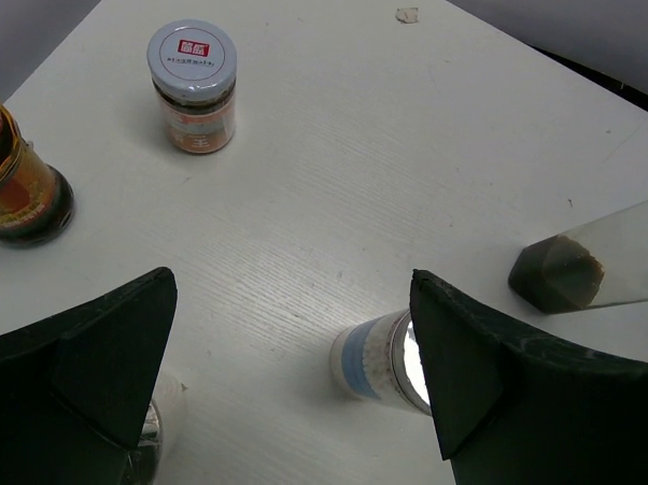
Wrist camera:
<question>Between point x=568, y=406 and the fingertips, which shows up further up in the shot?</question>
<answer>the fingertips</answer>
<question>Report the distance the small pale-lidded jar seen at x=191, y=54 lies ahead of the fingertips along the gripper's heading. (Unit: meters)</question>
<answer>around 0.197m</answer>
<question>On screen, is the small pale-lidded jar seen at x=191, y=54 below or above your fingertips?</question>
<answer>above</answer>
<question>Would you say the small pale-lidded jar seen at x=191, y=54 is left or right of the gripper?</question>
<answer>left</answer>
